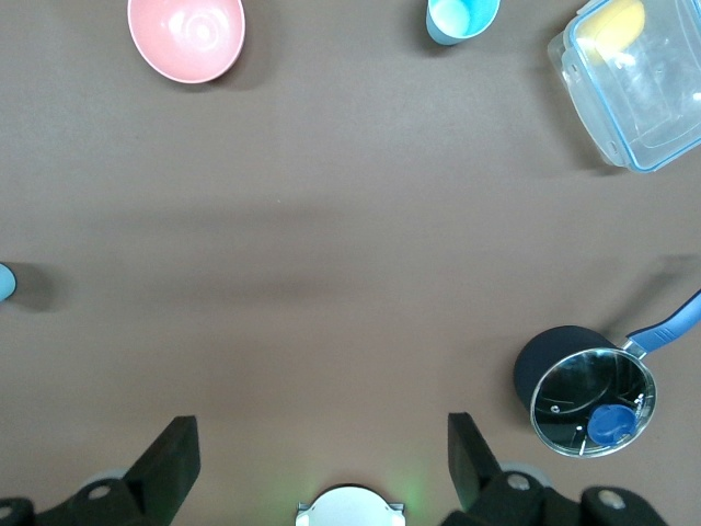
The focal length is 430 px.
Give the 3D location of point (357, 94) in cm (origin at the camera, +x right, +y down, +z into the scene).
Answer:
(0.6, -22.2, 55.2)

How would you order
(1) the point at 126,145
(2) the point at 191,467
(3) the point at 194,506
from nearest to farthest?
1. (2) the point at 191,467
2. (1) the point at 126,145
3. (3) the point at 194,506

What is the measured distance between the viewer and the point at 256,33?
0.533 metres

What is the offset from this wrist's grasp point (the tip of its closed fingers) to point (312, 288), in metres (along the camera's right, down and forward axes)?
(-0.048, -0.024, 0.459)

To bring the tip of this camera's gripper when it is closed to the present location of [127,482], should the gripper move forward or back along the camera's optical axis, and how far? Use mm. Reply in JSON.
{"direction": "back", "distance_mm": 52}

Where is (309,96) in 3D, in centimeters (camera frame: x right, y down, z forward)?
(-5.7, -21.9, 55.3)

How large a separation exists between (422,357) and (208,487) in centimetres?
43.2

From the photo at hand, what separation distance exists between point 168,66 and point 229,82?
7.4 cm

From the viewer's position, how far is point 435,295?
623mm

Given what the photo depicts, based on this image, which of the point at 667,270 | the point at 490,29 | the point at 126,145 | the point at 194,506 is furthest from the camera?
the point at 194,506

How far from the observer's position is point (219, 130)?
56.6 centimetres

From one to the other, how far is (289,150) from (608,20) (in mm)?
405

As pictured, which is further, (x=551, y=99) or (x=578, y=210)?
(x=578, y=210)

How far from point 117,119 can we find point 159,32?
13.1 cm

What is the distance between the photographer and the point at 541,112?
554mm

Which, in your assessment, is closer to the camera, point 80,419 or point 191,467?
point 191,467

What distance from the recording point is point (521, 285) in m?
0.617

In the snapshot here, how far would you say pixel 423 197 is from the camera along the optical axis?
586 millimetres

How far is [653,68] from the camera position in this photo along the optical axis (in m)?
0.494

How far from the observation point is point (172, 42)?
1.700 ft

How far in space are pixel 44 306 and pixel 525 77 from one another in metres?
0.759

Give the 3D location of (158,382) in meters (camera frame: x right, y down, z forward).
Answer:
(-0.309, 0.187, 0.667)

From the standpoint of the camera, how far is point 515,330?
63.6 cm

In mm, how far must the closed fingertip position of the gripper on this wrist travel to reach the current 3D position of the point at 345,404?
535

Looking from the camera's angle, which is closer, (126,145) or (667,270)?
(126,145)

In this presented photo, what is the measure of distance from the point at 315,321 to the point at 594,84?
46.7 cm

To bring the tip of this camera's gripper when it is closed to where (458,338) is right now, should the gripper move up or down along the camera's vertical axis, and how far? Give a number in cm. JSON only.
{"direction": "down", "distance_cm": 5.1}
